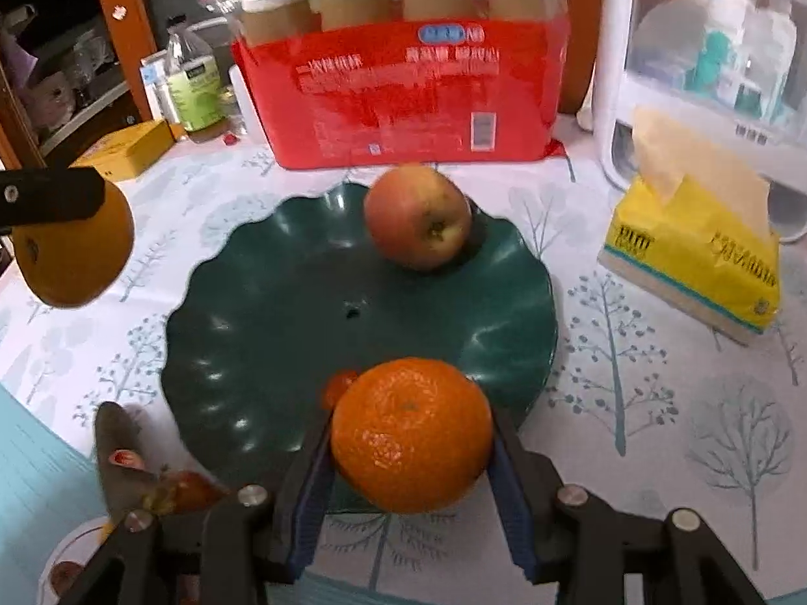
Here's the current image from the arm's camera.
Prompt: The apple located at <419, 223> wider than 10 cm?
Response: No

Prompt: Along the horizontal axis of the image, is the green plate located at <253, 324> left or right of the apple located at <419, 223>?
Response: left

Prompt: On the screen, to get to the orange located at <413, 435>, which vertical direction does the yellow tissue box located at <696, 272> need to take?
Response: down

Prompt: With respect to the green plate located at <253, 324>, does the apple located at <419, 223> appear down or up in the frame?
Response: up

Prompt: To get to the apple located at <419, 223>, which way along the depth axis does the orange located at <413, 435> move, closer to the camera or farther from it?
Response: farther

